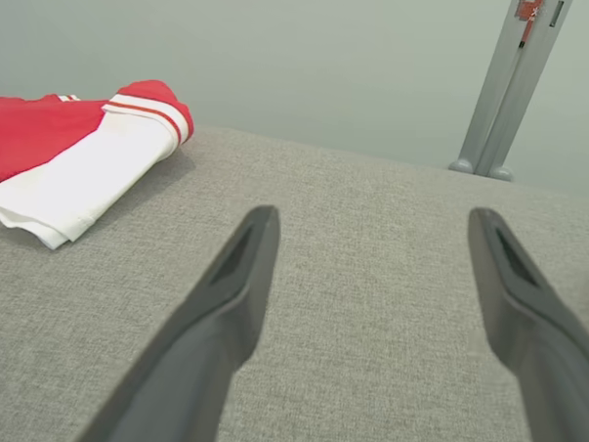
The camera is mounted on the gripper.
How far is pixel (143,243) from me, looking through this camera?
11.9 in
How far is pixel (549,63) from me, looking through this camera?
24.9 in
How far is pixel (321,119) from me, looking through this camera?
29.3 in
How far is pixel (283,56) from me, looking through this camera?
27.4 in
